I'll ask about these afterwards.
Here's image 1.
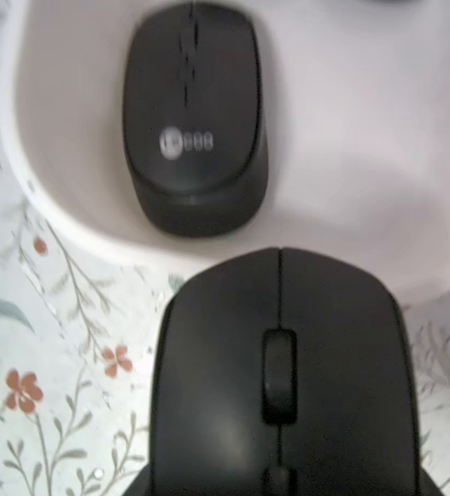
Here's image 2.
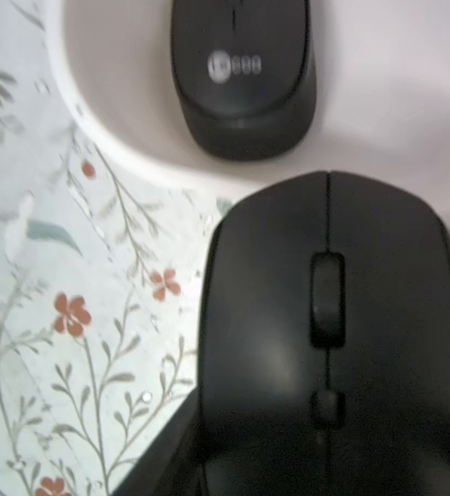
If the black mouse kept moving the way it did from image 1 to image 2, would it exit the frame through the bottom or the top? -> the top
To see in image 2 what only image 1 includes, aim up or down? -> up
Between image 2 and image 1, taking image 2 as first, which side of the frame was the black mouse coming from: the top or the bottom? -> the top
